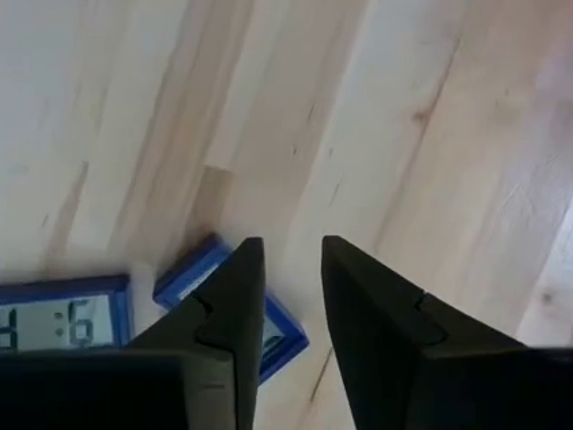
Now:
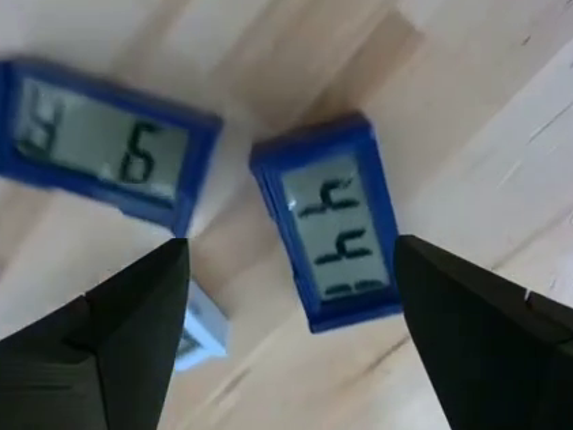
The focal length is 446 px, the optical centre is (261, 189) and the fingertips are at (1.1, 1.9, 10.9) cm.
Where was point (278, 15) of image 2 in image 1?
[135, 198]
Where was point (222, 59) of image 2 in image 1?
[111, 237]
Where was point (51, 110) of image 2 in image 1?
[6, 319]
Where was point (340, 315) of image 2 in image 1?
[270, 364]
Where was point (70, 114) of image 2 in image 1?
[21, 316]
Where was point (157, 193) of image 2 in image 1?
[101, 344]
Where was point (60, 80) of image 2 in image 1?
[7, 297]
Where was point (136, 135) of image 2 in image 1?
[72, 312]
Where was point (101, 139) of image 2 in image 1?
[49, 324]
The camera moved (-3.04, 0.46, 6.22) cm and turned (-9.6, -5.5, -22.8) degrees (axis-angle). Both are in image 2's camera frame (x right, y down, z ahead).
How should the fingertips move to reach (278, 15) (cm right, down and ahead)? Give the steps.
Match in image 1: (135, 198)
Lens distortion: small
With the camera's turn undone = (135, 198) rotated by (9.6, 5.5, 22.8) degrees = (198, 84)
Parallax in x = 198 - 278 = -80 px
Pixels from centre = 198 - 261 = -63 px
Depth = (focal length * move right - pixels from centre * move ahead) / parallax = (446 * (-3.04) - (-63) * 6.22) / (-80) = (-1355.84 - (-391.86)) / (-80) = -963.98 / (-80) = 12.0 cm
Right of the camera = (x - centre x) * depth / focal length = (278 - 261) * 12.0 / 446 = 0.5 cm
Down from the camera = (y - centre y) * depth / focal length = (15 - 189) * 12.0 / 446 = -4.7 cm
From the fingertips = (right, down, depth) - fingertips = (0.5, -4.7, 12.0) - (1.1, 1.9, 10.9) = (-0.6, -6.6, 1.1) cm
Between the fingers? no
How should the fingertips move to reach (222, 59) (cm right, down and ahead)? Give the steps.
Match in image 1: (111, 237)
Lens distortion: small
With the camera's turn undone = (111, 237) rotated by (9.6, 5.5, 22.8) degrees = (163, 111)
Parallax in x = 163 - 222 = -59 px
Pixels from centre = 163 - 261 = -98 px
Depth = (focal length * move right - pixels from centre * move ahead) / parallax = (446 * (-3.04) - (-98) * 6.22) / (-59) = (-1355.84 - (-609.56)) / (-59) = -746.28 / (-59) = 12.6 cm
Right of the camera = (x - centre x) * depth / focal length = (222 - 261) * 12.6 / 446 = -1.1 cm
Down from the camera = (y - centre y) * depth / focal length = (59 - 189) * 12.6 / 446 = -3.7 cm
From the fingertips = (right, down, depth) - fingertips = (-1.1, -3.7, 12.6) - (1.1, 1.9, 10.9) = (-2.2, -5.6, 1.7) cm
Between the fingers? no
